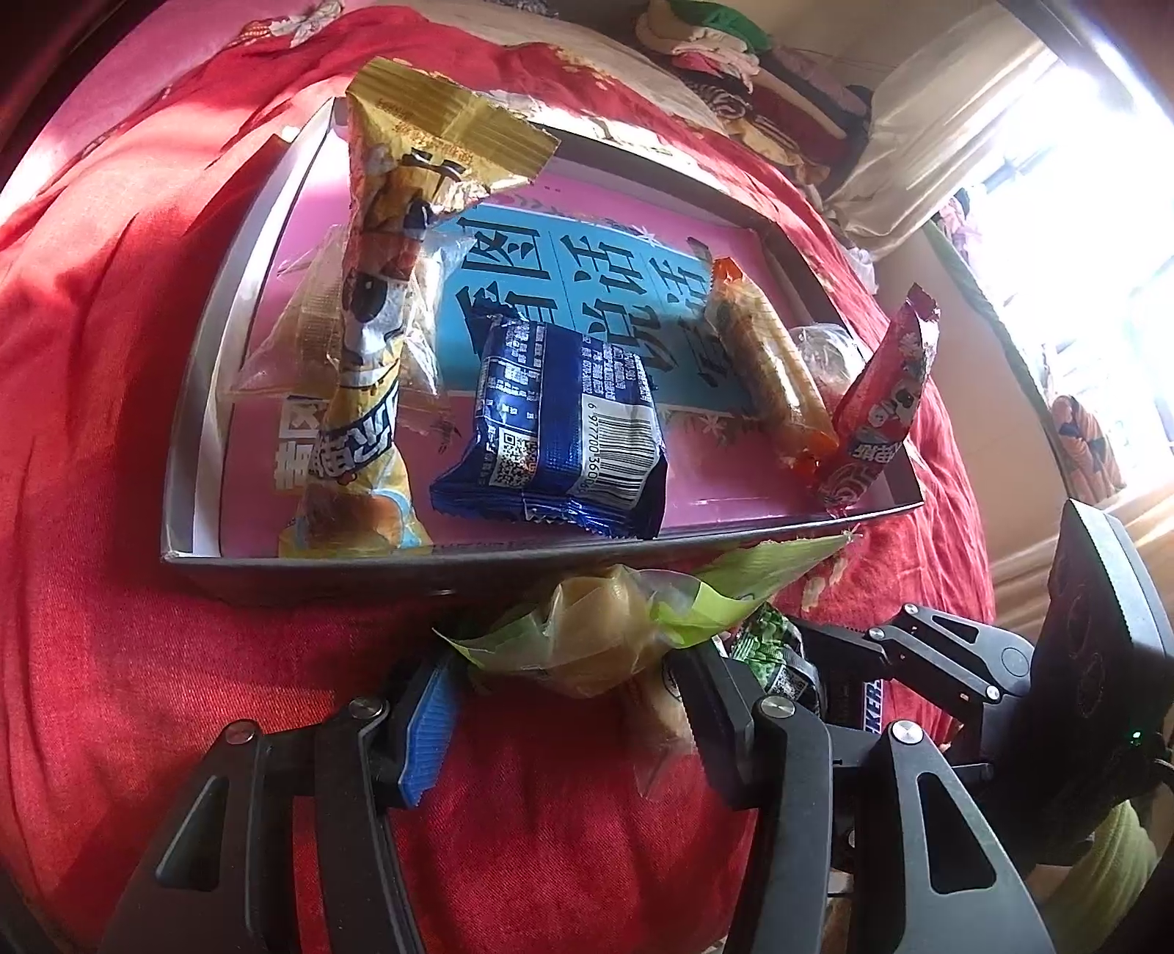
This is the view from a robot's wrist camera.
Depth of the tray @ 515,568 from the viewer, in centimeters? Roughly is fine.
10 centimeters
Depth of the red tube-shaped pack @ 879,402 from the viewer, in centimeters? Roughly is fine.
16 centimeters
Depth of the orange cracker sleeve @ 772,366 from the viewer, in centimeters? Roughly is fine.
17 centimeters
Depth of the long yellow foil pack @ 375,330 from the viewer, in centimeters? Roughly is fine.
6 centimeters
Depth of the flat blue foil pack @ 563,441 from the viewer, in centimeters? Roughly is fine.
11 centimeters
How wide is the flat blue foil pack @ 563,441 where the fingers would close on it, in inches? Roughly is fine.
2 inches
